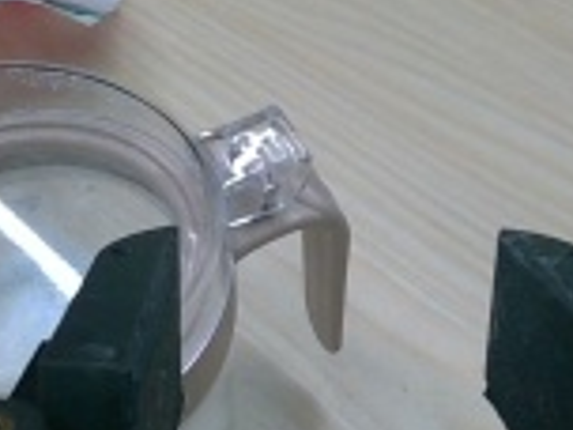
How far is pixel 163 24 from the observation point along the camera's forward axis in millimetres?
344

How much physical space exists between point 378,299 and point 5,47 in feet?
0.607

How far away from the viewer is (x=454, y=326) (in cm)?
25.5

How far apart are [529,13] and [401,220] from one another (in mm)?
136

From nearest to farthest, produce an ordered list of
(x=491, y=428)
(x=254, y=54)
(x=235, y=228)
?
(x=235, y=228)
(x=491, y=428)
(x=254, y=54)

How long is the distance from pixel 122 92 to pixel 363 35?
0.188 metres

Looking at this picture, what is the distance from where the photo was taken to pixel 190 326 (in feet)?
0.458

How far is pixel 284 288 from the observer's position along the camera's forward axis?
26.0cm

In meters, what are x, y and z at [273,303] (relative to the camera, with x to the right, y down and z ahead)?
(-0.004, 0.028, 0.257)

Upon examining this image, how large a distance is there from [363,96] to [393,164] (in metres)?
0.037

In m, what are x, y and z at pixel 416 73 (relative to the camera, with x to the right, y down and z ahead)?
(0.052, -0.056, 0.331)

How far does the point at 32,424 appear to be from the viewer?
6.7 centimetres

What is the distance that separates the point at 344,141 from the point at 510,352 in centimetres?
21.4

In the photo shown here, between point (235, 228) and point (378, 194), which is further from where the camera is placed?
point (378, 194)

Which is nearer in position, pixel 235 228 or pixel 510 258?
pixel 510 258

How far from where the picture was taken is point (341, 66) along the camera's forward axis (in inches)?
13.03

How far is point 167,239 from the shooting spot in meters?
0.097

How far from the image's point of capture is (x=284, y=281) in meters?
0.262

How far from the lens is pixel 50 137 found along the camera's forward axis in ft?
0.561

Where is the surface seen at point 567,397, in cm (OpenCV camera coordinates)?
(2.8, 1.8, 8.1)

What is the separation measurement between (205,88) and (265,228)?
6.56 inches

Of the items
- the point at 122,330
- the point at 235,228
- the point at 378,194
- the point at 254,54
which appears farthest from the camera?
the point at 254,54
